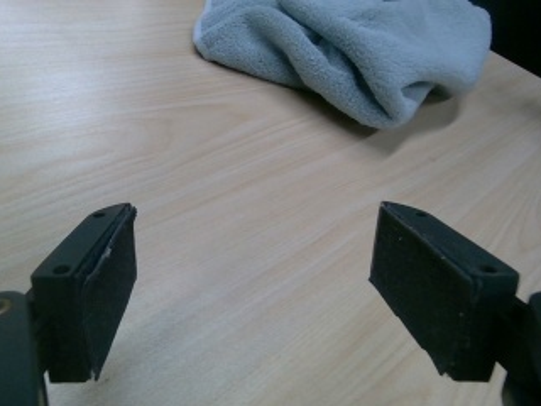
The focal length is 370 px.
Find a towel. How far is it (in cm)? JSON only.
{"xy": [360, 49], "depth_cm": 24.1}
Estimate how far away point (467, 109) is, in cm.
36.1
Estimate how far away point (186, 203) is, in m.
0.186
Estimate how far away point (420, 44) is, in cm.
27.1
